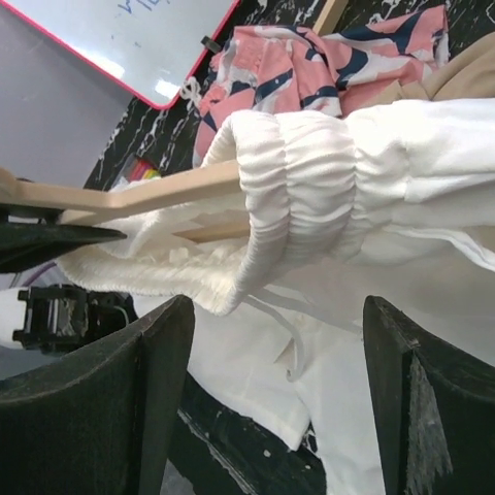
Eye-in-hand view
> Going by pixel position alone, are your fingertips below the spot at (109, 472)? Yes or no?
No.
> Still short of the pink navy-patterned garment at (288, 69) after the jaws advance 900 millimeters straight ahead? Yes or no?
No.
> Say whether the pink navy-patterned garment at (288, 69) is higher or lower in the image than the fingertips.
Higher.
